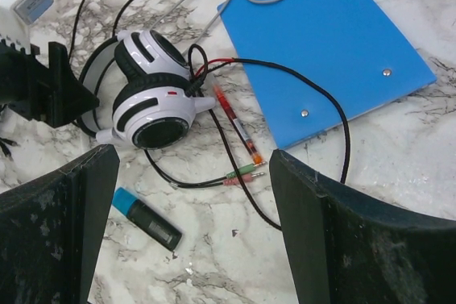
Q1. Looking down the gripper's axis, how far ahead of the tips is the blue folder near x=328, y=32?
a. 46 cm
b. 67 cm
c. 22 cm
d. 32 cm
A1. c.

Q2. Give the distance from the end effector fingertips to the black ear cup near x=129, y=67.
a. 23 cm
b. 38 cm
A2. a.

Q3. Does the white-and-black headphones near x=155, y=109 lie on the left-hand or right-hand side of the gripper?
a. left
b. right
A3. a.

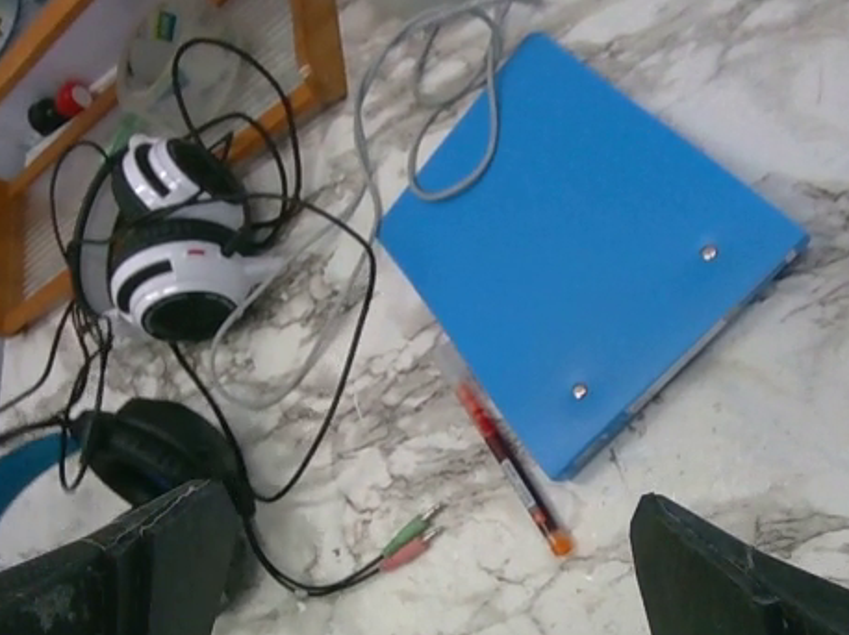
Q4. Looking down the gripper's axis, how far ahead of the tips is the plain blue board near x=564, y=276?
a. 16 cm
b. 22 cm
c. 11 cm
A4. b.

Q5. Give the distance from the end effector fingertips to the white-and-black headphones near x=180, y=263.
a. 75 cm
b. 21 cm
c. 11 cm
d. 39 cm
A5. d.

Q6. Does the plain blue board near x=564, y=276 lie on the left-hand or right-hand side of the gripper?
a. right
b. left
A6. a.

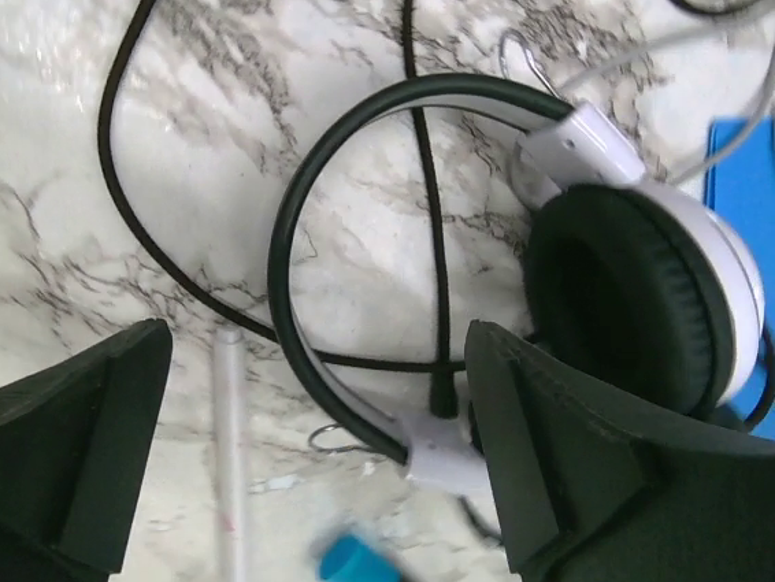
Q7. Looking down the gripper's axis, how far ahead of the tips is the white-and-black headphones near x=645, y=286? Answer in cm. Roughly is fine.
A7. 3 cm

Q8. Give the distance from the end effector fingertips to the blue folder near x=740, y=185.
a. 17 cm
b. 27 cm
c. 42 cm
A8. b.

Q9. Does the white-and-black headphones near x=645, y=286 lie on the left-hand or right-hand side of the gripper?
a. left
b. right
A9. b.

